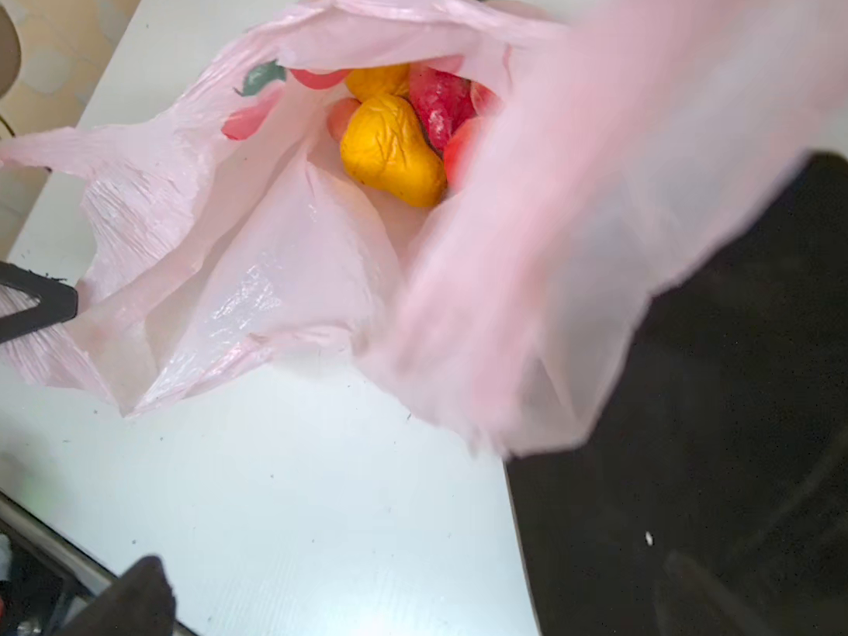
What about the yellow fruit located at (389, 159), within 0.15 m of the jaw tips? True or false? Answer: false
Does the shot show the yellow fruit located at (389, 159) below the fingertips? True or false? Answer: false
